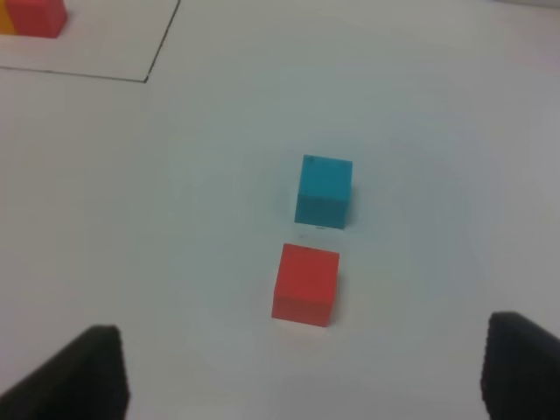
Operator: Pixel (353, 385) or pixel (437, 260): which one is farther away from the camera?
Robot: pixel (437, 260)
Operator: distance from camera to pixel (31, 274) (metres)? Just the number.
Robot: 0.399
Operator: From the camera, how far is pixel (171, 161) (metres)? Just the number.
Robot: 0.475
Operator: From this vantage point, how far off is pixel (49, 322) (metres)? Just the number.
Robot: 0.377
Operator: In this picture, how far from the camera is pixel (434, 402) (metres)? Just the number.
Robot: 0.359
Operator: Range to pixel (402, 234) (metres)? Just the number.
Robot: 0.439
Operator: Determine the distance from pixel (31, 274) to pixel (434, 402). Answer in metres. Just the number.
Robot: 0.302
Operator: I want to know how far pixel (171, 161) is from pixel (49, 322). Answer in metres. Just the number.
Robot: 0.169
